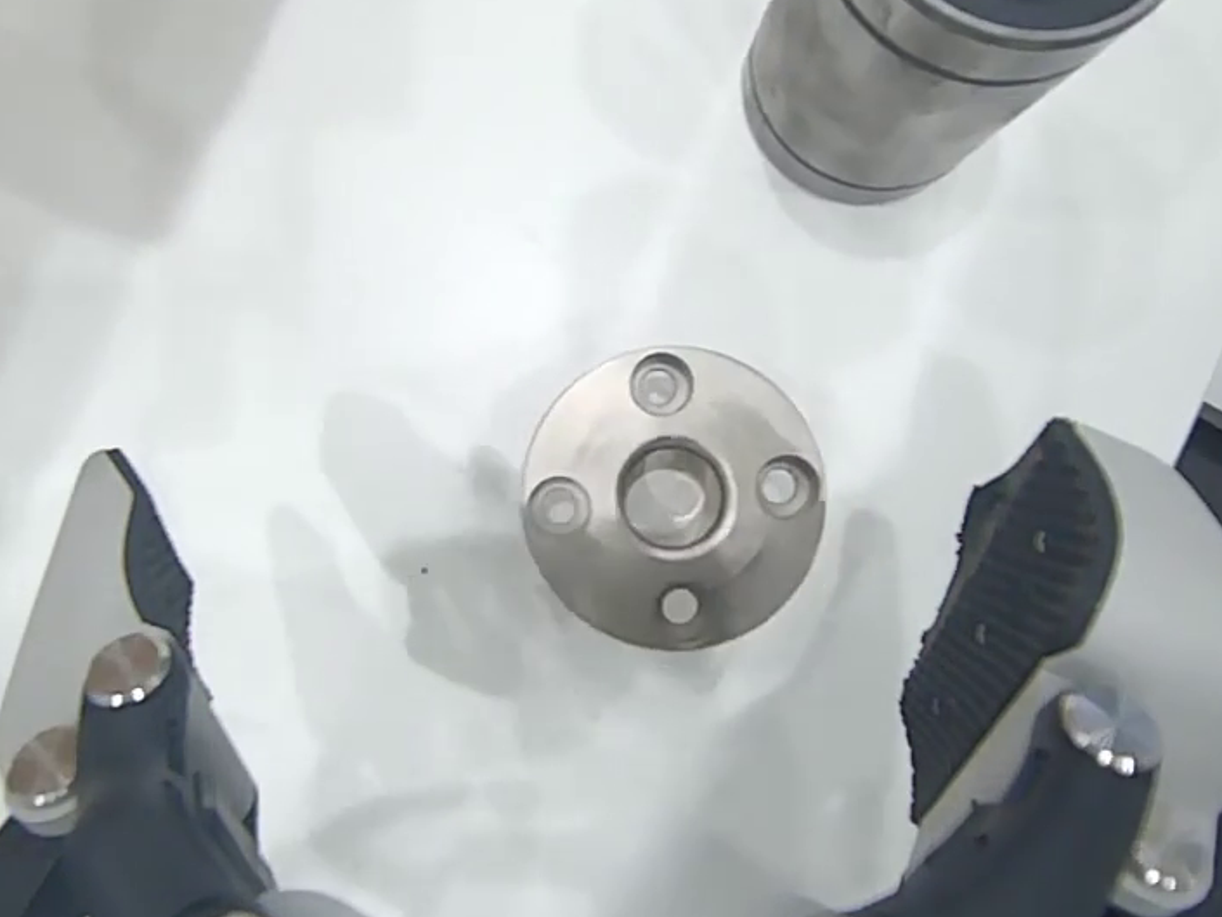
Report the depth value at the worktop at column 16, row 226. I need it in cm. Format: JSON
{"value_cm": 18.3}
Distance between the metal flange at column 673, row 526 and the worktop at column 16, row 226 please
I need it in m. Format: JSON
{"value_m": 0.158}
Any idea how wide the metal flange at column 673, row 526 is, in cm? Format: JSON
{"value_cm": 5.6}
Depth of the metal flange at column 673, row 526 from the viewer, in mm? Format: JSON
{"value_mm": 157}
